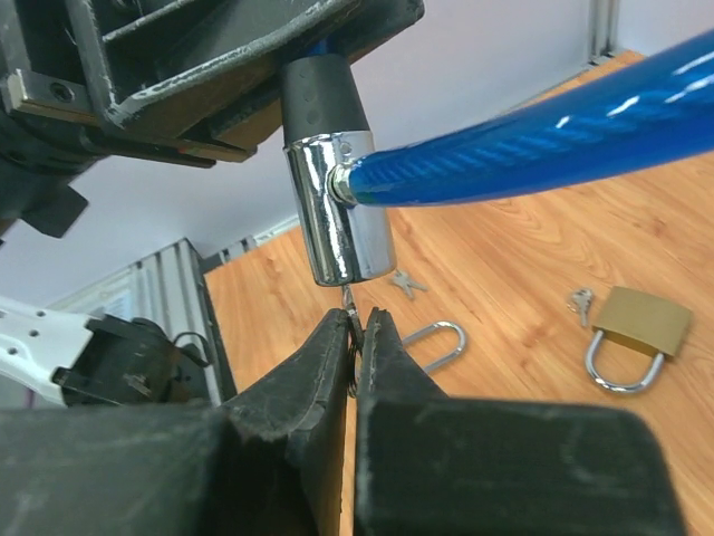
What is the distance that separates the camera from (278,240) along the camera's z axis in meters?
0.651

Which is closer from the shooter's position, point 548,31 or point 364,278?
point 364,278

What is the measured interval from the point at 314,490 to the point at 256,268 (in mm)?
578

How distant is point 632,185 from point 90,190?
26.10 inches

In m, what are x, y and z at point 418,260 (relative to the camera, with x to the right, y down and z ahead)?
(0.072, -0.008, 0.551)

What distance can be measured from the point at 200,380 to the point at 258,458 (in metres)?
0.488

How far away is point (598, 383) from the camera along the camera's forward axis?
1.304 feet

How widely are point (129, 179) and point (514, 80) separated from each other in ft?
1.934

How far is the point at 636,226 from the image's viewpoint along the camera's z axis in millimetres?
491

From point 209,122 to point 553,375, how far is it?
0.371 metres

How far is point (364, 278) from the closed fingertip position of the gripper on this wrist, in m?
0.026

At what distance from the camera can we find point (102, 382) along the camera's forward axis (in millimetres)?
376

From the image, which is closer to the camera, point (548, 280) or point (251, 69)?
point (251, 69)

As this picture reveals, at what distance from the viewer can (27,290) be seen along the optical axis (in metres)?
0.677

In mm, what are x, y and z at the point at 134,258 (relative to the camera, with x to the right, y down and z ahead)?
(-325, -14, 708)

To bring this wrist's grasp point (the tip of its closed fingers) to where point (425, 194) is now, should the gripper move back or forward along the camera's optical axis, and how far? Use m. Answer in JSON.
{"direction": "back", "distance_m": 0.068}

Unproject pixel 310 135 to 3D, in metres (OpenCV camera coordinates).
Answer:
(-0.012, -0.033, 0.121)

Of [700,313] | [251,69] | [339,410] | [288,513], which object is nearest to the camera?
[288,513]

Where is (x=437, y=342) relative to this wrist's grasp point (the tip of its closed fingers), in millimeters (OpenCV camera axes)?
(82, 56, 322)

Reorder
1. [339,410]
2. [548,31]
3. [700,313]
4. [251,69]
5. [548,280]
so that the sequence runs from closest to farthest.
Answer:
[339,410], [251,69], [700,313], [548,280], [548,31]

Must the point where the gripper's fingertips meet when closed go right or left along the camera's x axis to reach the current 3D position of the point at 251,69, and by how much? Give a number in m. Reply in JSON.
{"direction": "left", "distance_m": 0.026}

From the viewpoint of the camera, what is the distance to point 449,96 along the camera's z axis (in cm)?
72.3

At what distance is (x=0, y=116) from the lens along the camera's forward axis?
0.169m

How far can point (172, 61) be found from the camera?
5.37 inches

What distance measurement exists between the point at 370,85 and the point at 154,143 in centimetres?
57.3

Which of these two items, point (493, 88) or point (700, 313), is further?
point (493, 88)

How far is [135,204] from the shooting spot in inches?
25.89
